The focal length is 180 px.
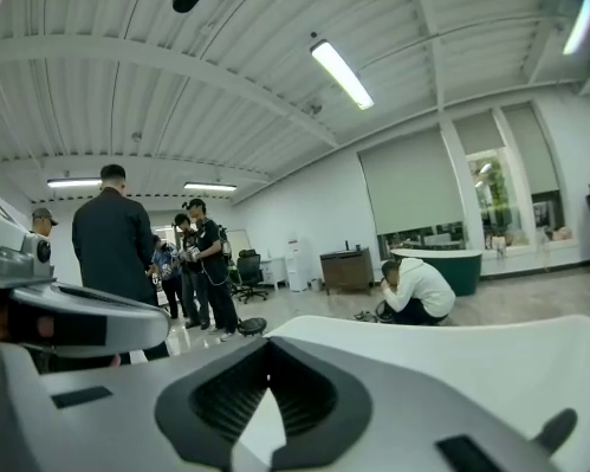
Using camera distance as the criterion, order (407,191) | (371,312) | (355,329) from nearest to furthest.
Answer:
(355,329), (371,312), (407,191)

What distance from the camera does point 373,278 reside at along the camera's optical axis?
9.935 feet

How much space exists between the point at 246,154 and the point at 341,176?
1.861 m

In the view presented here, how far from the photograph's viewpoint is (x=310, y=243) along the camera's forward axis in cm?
396.5

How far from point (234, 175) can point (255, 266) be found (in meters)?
1.989

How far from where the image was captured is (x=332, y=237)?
3.654 metres

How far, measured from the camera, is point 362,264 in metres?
2.740

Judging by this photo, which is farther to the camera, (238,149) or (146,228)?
(238,149)

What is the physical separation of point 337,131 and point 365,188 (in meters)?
1.133

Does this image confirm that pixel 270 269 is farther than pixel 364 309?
Yes

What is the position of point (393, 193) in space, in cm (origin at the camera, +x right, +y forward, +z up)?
(172.3, 296.7, 75.0)

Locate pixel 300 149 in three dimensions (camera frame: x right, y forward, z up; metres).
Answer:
(0.146, 3.409, 1.722)

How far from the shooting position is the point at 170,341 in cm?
178.0

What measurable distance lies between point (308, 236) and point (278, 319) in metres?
2.089

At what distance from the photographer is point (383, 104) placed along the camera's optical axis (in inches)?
91.63

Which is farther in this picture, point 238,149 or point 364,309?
point 238,149

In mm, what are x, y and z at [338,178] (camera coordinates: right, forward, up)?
(877, 3473, 1146)

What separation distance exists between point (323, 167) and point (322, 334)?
343.2 centimetres

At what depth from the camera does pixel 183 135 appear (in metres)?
2.082

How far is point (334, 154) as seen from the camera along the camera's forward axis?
346.1 cm

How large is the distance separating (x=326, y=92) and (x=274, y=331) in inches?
105.47

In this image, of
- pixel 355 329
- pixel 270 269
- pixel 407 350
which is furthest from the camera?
pixel 270 269

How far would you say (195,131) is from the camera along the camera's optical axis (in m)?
2.104
